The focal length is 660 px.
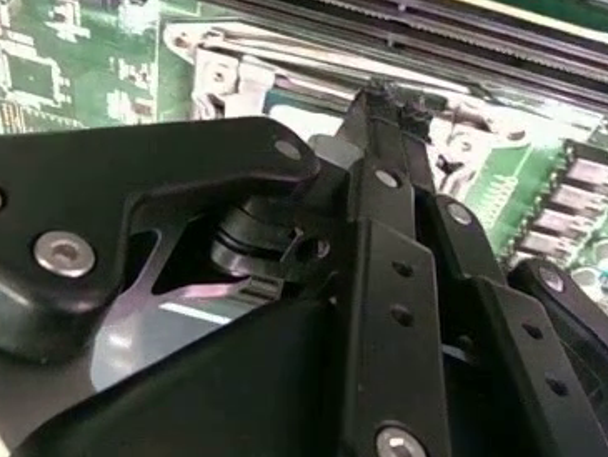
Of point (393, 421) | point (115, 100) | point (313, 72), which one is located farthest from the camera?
point (115, 100)

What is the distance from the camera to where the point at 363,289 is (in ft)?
0.274

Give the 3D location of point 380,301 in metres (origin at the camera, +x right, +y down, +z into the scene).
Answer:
(0.010, 0.009, 0.082)

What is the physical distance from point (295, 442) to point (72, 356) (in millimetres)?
27

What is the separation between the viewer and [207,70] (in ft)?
0.579

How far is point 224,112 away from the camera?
0.189 meters

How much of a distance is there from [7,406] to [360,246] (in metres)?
0.047

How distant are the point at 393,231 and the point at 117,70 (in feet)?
0.396

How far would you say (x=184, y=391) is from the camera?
0.069 metres

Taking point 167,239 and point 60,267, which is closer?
point 60,267

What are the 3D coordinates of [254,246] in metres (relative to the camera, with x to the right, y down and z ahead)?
(-0.008, 0.003, 0.109)

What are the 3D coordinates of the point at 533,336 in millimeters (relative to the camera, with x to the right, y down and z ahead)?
(32, 15, 92)

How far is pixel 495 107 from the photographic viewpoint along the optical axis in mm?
170

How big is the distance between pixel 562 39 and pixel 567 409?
0.332 ft

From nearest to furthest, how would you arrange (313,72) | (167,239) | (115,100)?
(167,239) < (313,72) < (115,100)

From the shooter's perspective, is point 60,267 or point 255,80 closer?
point 60,267

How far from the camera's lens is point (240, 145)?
0.355 ft

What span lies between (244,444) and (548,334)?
4.8 cm

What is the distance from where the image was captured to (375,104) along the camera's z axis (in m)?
0.159

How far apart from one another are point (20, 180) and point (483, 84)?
0.403 ft

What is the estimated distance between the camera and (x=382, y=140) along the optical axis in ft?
0.473

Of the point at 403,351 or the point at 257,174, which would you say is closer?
the point at 403,351

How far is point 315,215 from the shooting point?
0.112 m
